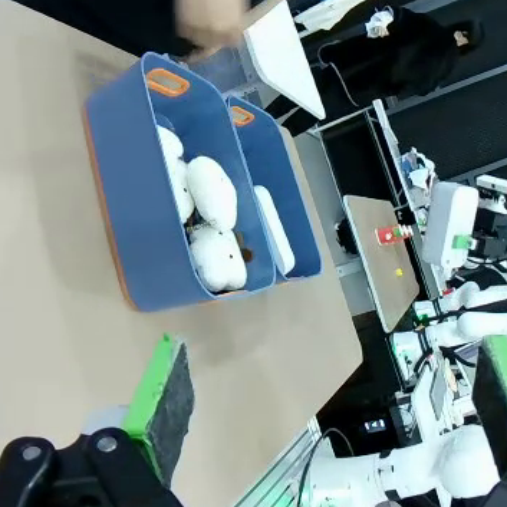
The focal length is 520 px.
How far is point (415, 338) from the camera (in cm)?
231.6
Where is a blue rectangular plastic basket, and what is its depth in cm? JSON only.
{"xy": [142, 175], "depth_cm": 49.9}
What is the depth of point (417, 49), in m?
3.090
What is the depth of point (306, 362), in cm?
88.5
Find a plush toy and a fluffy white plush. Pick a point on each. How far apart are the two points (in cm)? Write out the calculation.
Plush toy: at (216, 253), depth: about 62.3 cm
Fluffy white plush: at (213, 190), depth: about 60.5 cm
Gap in the image plane: about 7.6 cm
Depth gap = 62.3 - 60.5 = 1.8 cm
Straight-line distance = sqrt(gap in the image plane^2 + depth gap^2) = sqrt(7.6^2 + 1.8^2) = 7.8 cm
